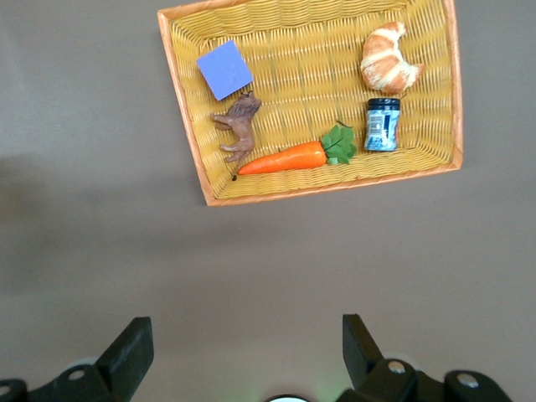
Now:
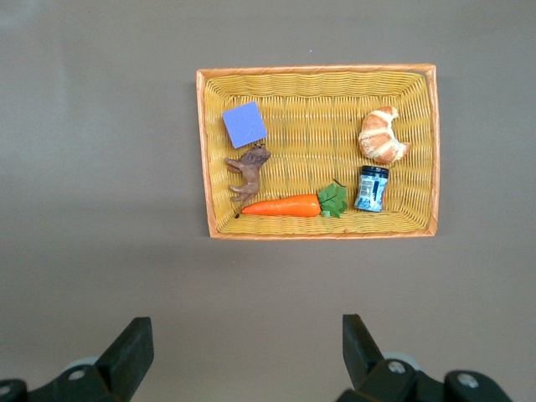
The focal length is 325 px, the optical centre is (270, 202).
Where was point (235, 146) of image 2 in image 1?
[218, 97]
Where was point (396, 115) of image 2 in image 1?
[403, 32]
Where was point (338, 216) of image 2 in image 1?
[347, 162]
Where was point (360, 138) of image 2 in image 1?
[362, 67]
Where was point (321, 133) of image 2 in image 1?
[316, 69]
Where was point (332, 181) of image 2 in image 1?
[336, 123]
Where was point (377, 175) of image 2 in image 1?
[387, 108]
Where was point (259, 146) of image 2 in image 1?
[246, 94]
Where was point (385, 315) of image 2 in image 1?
[411, 262]
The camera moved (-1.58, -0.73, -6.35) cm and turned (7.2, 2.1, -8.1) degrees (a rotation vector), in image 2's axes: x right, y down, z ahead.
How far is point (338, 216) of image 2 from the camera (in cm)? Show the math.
Same point in image 1: (347, 162)
Lens distortion: small
With the camera's turn undone = (347, 162) rotated by (-7.2, -2.1, 8.1) degrees = (336, 213)
Parallax in y = 213 - 216 = -3 px, too small to triangulate
Estimated depth ≈ 59.0 cm
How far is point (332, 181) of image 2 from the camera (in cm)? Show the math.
Same point in image 1: (336, 123)
Lens distortion: small
With the camera's turn undone = (336, 123) rotated by (-7.2, -2.1, 8.1) degrees = (330, 174)
Parallax in y = 174 - 181 = -7 px, too small to triangulate
Estimated depth ≈ 60.0 cm
